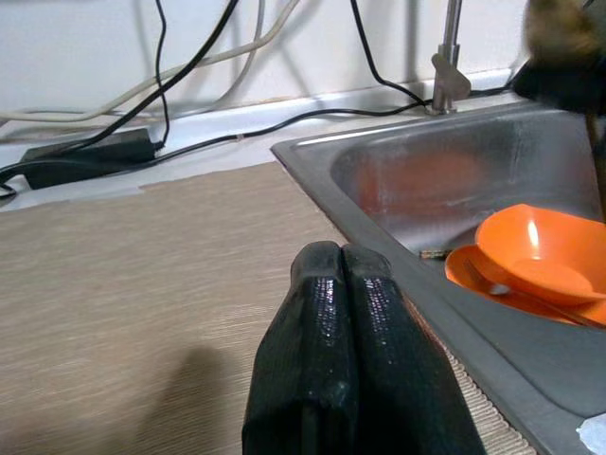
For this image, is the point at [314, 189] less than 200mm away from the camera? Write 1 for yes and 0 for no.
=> 0
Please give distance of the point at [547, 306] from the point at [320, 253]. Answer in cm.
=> 43.0cm.
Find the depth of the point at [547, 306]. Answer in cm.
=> 41.8cm.
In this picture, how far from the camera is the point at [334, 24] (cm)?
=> 50.2cm.
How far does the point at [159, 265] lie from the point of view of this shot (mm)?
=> 258mm.
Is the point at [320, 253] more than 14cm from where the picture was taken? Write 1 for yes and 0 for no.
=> 0
